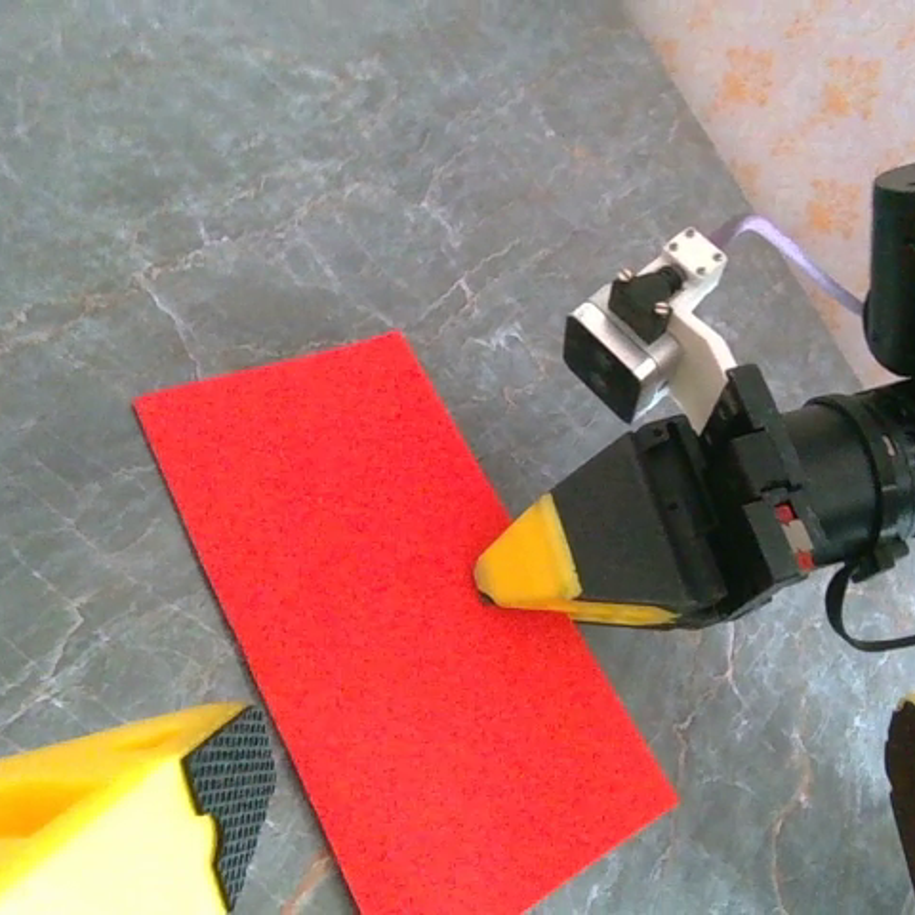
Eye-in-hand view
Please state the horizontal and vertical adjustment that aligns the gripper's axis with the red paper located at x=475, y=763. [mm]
left 29 millimetres / down 112 millimetres
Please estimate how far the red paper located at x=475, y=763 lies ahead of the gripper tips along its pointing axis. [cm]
9.6 centimetres
